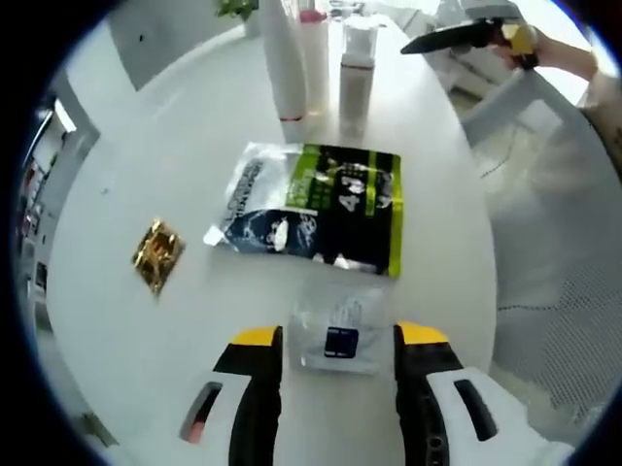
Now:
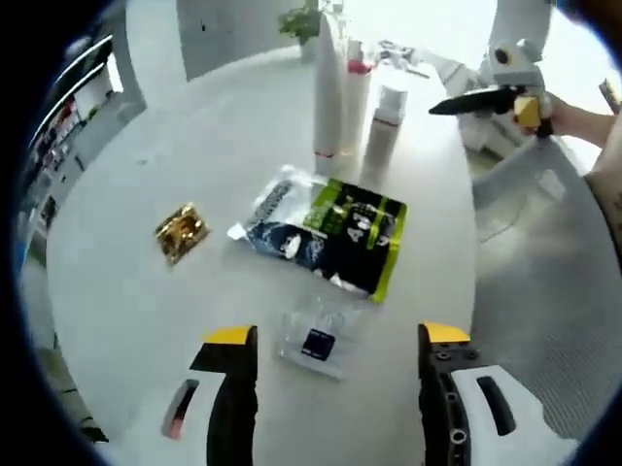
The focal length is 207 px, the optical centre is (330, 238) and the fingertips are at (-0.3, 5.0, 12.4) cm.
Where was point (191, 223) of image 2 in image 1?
[164, 241]
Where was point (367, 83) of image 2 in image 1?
[325, 32]
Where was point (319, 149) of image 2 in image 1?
[285, 115]
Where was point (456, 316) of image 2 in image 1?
[477, 276]
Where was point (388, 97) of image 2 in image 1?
[355, 39]
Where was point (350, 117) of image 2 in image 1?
[312, 72]
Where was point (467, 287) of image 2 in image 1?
[484, 238]
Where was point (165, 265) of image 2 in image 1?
[151, 296]
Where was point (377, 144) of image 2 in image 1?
[350, 94]
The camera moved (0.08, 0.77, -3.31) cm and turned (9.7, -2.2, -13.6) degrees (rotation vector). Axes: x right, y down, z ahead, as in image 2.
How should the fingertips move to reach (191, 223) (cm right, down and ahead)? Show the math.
In image 1: (164, 241)
Lens distortion: too large to triangulate
Depth by eye ≈ 19.7 cm
Right of the camera ≈ -15.9 cm
Down from the camera ≈ -1.7 cm
Offset = (right, down, depth) − fingertips = (-15.9, -1.7, 19.7) − (-0.3, 5.0, 12.4) = (-15.6, -6.7, 7.3) cm
If I closed now, would that point be between the fingertips? no
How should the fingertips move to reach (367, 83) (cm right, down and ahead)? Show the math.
In image 1: (325, 32)
Lens distortion: too large to triangulate
Depth by eye ≈ 17.9 cm
Right of the camera ≈ 4.2 cm
Down from the camera ≈ -17.2 cm
Offset = (right, down, depth) − fingertips = (4.2, -17.2, 17.9) − (-0.3, 5.0, 12.4) = (4.5, -22.2, 5.5) cm
If I closed now, would that point be between the fingertips? no
